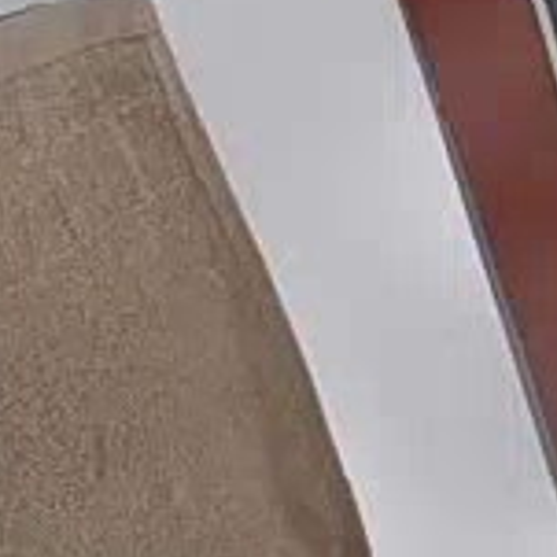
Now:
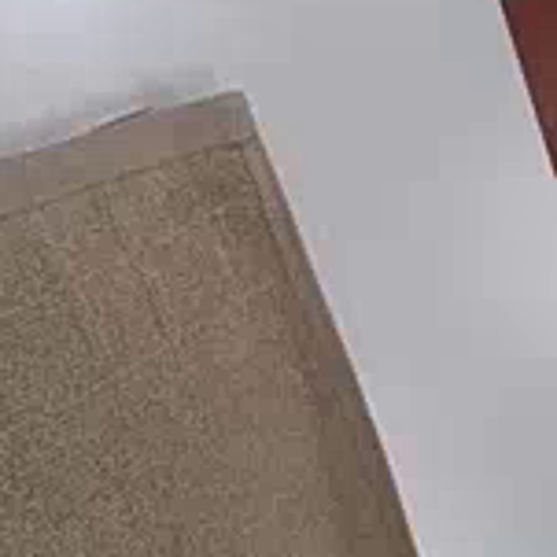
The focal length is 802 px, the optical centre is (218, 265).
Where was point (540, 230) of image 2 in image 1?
[386, 95]
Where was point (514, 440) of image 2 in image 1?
[356, 316]
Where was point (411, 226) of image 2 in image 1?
[228, 77]
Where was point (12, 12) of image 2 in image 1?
out of view
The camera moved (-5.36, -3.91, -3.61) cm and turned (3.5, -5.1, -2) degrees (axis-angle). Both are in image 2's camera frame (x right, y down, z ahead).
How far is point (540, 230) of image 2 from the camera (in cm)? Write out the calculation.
Same point in image 1: (386, 95)
Lens distortion: small
Without the rotation = (386, 95) rotated by (-3.5, 5.1, 2) degrees = (465, 150)
Disparity in y = 150 − 230 = -80 px
Pixels from centre = 150 − 265 = -115 px
Depth = (focal length × move down − pixels from centre × move ahead) ÷ disparity = (802 × (-3.91) − (-115) × (-3.61)) ÷ (-80) = (-3135.82 − 415.15) ÷ (-80) = -3550.97 ÷ (-80) = 44.4 cm
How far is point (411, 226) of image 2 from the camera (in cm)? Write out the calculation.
Same point in image 1: (228, 77)
Lens distortion: small
Without the rotation = (228, 77) rotated by (-3.5, 5.1, 2) degrees = (305, 129)
Disparity in x = 305 − 411 = -106 px
Pixels from centre = 305 − 218 = 87 px
Depth = (focal length × move right − pixels from centre × move ahead) ÷ disparity = (802 × (-5.36) − 87 × (-3.61)) ÷ (-106) = (-4298.72 − (-314.07)) ÷ (-106) = -3984.65 ÷ (-106) = 37.6 cm
